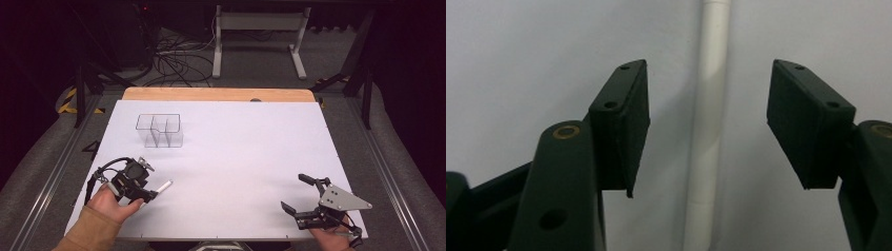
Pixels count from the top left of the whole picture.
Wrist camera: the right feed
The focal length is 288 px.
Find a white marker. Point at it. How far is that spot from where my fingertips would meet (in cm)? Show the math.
Where the fingertips would meet: pixel (702, 82), depth ≈ 10.8 cm
White marker: pixel (710, 102), depth ≈ 13.6 cm
Ahead = object depth - fingertip depth = 13.6 - 10.8 = 2.8 cm
Right of the fingertips ≈ 0.5 cm
Down from the fingertips ≈ 0.8 cm
Straight-line distance = sqrt(ahead^2 + right^2 + down^2) = sqrt(2.8^2 + 0.5^2 + 0.8^2) = 3.0 cm
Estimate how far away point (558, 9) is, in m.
0.14
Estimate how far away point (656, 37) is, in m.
0.14
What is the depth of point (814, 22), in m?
0.14
